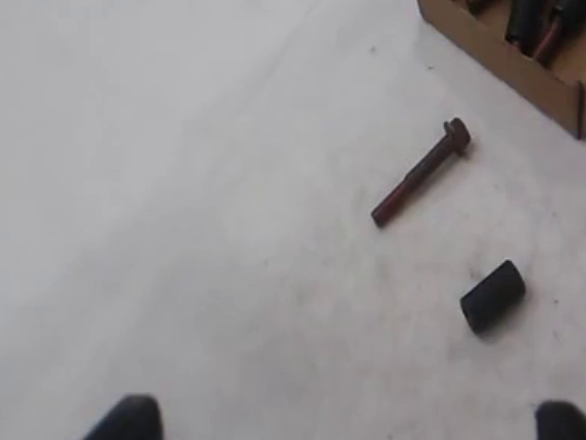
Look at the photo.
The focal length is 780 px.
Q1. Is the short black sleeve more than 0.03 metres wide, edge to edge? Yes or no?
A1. No.

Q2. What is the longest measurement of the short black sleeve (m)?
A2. 0.034

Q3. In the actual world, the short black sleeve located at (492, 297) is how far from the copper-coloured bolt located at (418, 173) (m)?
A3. 0.086

